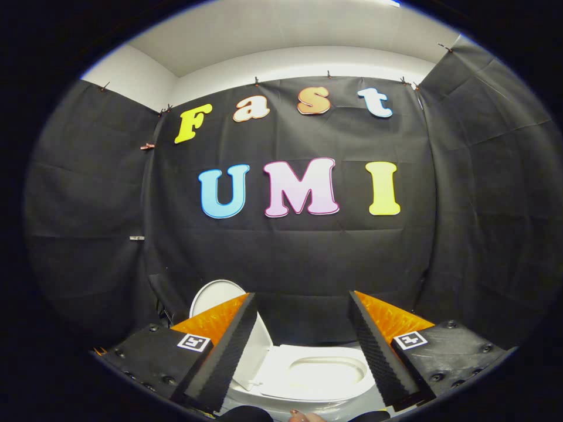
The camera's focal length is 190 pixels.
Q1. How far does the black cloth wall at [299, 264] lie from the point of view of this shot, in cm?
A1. 91.9cm

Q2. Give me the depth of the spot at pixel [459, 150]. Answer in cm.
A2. 61.7cm

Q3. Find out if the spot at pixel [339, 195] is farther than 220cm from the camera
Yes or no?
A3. no

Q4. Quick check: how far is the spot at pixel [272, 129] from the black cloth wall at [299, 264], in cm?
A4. 88.0cm

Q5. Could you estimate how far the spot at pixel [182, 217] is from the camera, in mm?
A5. 1109mm

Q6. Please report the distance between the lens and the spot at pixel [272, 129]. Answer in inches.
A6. 41.5in

